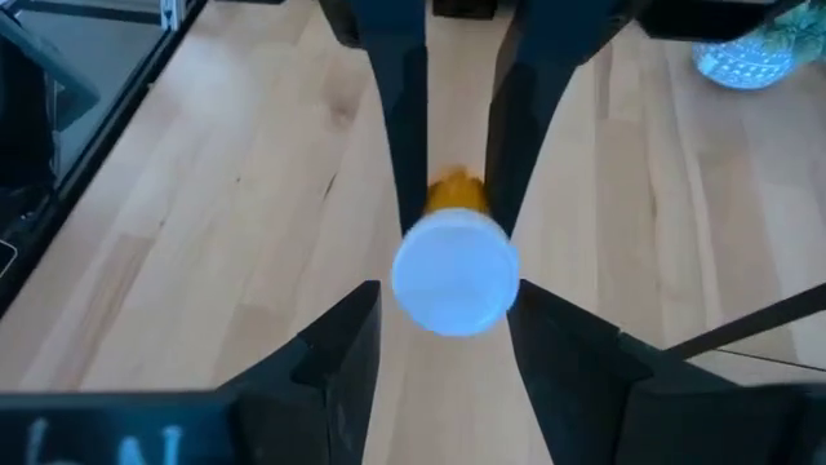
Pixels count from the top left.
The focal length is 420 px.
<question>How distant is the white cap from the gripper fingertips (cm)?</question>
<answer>Distance is 2.6 cm.</answer>
